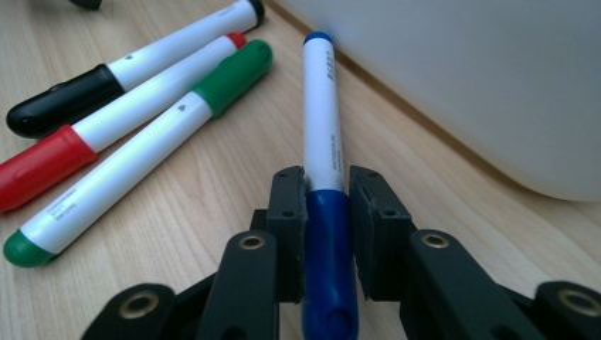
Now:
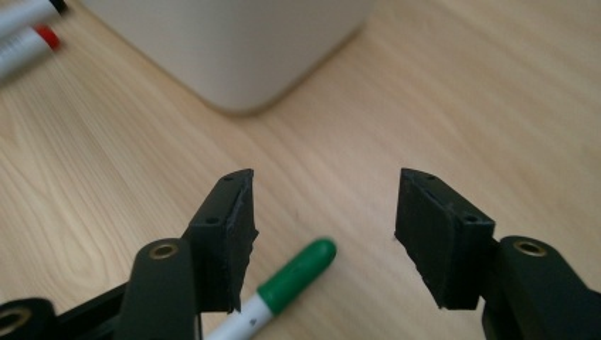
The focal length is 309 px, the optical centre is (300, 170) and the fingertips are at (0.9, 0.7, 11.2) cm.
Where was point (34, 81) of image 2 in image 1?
[234, 127]
